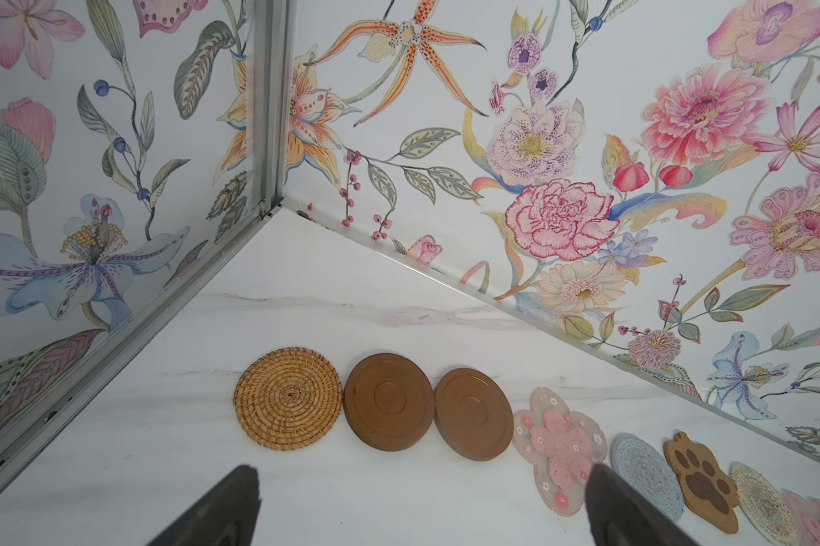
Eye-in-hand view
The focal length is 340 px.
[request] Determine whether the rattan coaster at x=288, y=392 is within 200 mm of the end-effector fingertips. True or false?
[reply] false
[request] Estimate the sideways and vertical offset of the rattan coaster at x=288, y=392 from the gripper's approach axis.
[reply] left 140 mm, then down 163 mm
